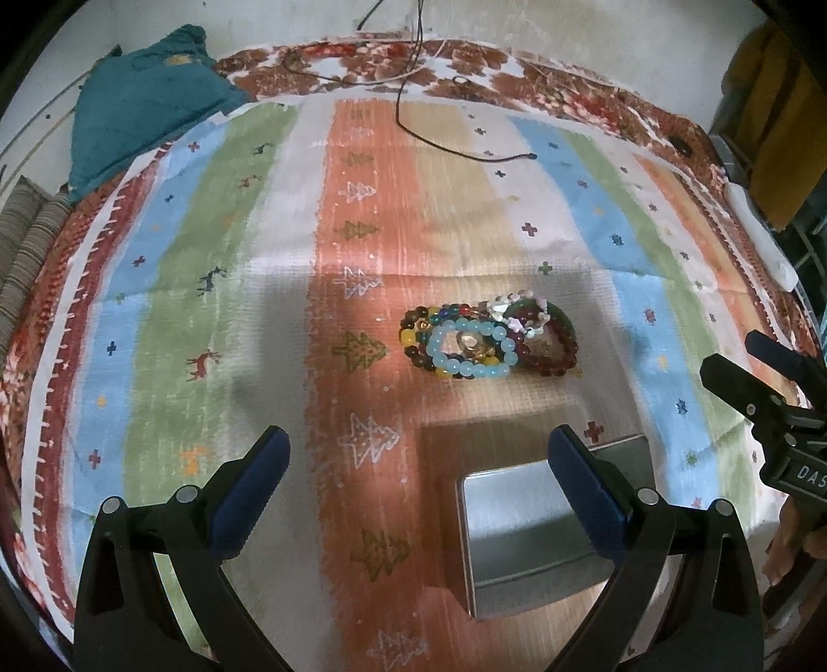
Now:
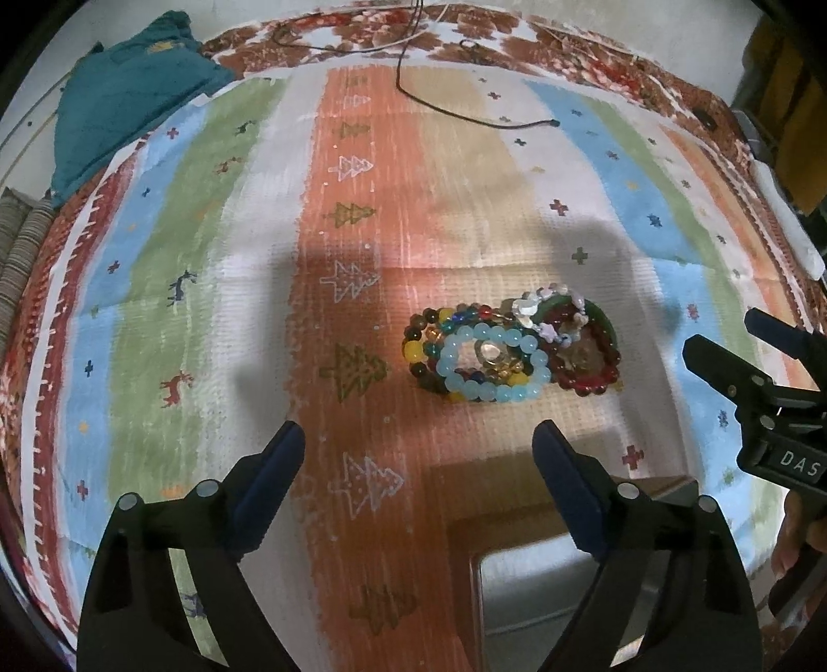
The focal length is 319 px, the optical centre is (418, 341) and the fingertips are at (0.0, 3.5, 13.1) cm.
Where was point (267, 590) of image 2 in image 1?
[277, 537]
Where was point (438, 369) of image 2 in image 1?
[427, 351]
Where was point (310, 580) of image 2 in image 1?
[317, 524]
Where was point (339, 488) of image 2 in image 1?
[346, 442]
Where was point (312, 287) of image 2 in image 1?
[327, 286]
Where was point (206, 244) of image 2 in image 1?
[234, 246]
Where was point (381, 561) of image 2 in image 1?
[379, 508]
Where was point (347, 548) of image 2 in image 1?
[351, 495]
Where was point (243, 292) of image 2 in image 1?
[268, 287]
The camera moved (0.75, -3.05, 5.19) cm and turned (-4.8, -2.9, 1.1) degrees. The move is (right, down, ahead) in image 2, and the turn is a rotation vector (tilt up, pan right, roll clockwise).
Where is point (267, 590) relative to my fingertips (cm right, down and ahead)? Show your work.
In image 1: (277, 537)
Lens distortion: too large to triangulate
Depth by eye ~ 13.2 cm
Right of the camera ~ -9.2 cm
Down from the camera ~ 15.1 cm
Offset = (right, down, depth) - fingertips = (-9.2, 15.1, 13.2) - (0.0, 3.5, 13.1) = (-9.2, 11.6, 0.1) cm
Would the fingertips close on that exact spot? no
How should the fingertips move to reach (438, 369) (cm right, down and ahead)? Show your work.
In image 1: (427, 351)
Lens distortion: small
Without the rotation = (427, 351) rotated by (4.8, 2.9, -1.1) degrees = (443, 324)
Parallax in y = 324 - 369 = -45 px
Pixels from centre = 324 - 341 = -17 px
Depth = (focal length * move down - pixels from centre * move ahead) / parallax = (319 * (-3.05) - (-17) * 5.19) / (-45) = (-972.95 - (-88.23)) / (-45) = -884.72 / (-45) = 19.7 cm
Right of the camera = (x - centre x) * depth / focal length = (438 - 418) * 19.7 / 319 = 1.2 cm
Down from the camera = (y - centre y) * depth / focal length = (369 - 341) * 19.7 / 319 = 1.7 cm
Offset = (right, down, depth) - fingertips = (1.2, 1.7, 19.7) - (0.0, 3.5, 13.1) = (1.2, -1.8, 6.6) cm
Would the fingertips close on that exact spot? no
